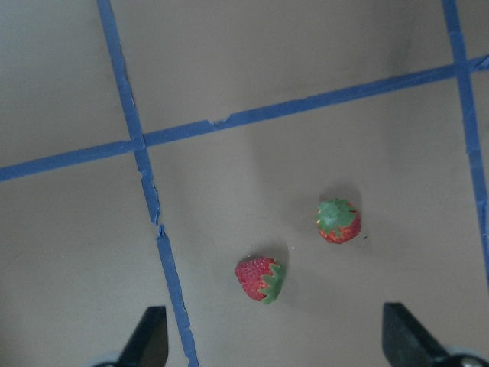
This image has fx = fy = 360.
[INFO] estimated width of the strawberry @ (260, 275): 3.3 cm
